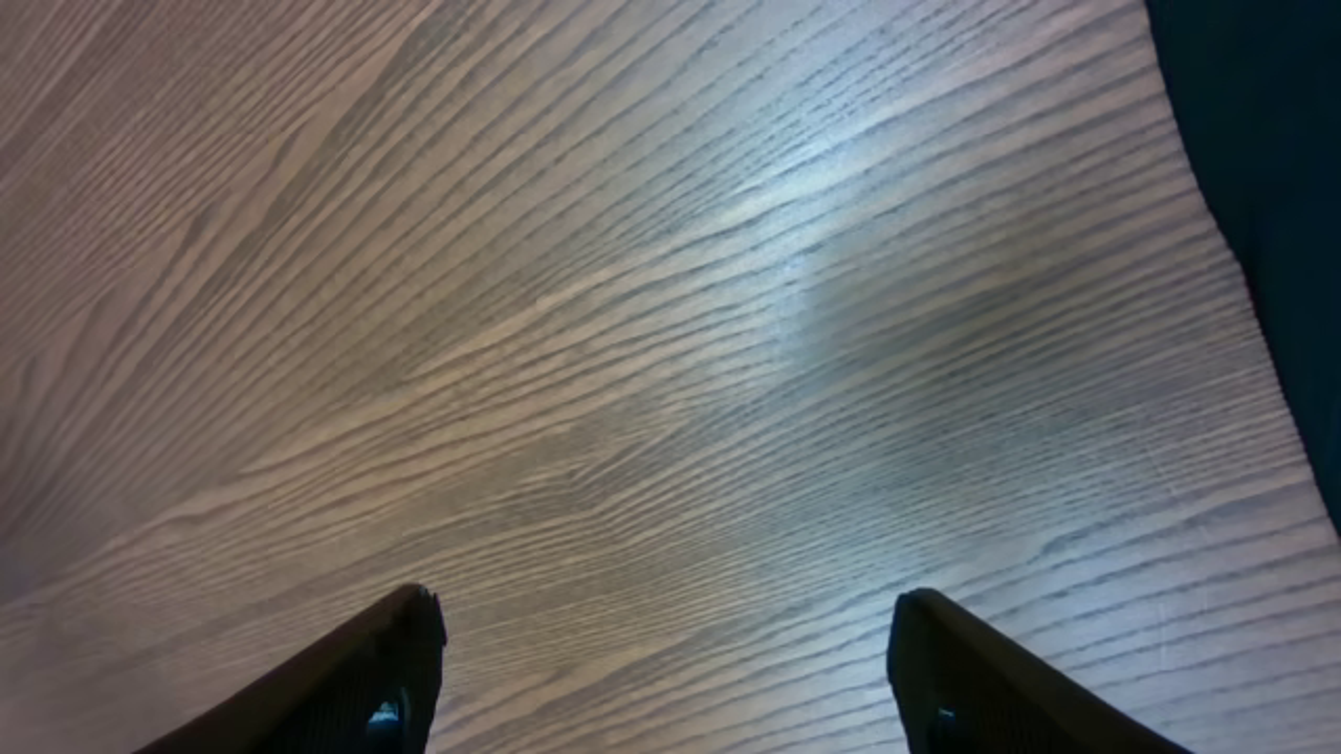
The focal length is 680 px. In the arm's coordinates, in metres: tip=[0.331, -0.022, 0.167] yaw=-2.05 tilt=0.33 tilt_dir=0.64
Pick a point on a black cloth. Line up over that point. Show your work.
Black cloth: pixel (1249, 51)
Going straight down, the gripper lands at: (804, 339)
Gap right in the image ≈ 0.120 m
Gap up in the image ≈ 0.094 m
Image right, in the arm's axes = (cos(yaw), sin(yaw)) = (cos(-2.05), sin(-2.05)) = (-0.461, -0.887)
Image up, in the arm's axes = (-sin(yaw), cos(yaw)) = (0.887, -0.461)
Move = gap right × image right + gap up × image up = 0.120 × (-0.461, -0.887) + 0.094 × (0.887, -0.461) = (0.028, -0.150) m
Target = tip + move = (0.331, -0.022) + (0.028, -0.150) = (0.359, -0.172) m
Length of the move = √(0.028² + (-0.150)²) = 0.153 m
Lined up already (within 0.02 m)? 0.153 ≥ 0.02, so no
